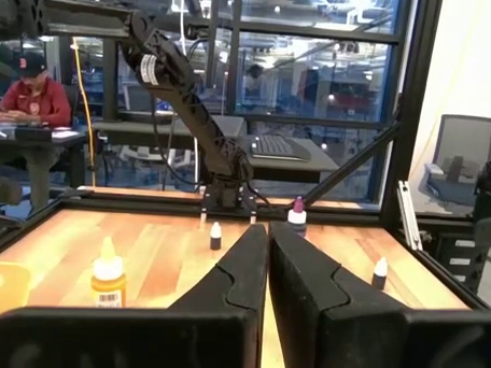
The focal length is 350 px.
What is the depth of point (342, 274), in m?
0.071
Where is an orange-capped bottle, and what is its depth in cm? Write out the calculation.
Location: (108, 283)
Edge pixels: (94, 272), (123, 272)
Size in pixels = 123 − 94 = 29 px
Actual size ≈ 2.8 cm
Distance = focal length × actual size ÷ size in pixels = 350 × 2.8 ÷ 29 = 33.8 cm
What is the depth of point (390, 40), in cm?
308.5
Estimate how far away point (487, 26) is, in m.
2.441
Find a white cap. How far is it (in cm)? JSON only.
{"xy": [215, 232], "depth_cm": 63.5}
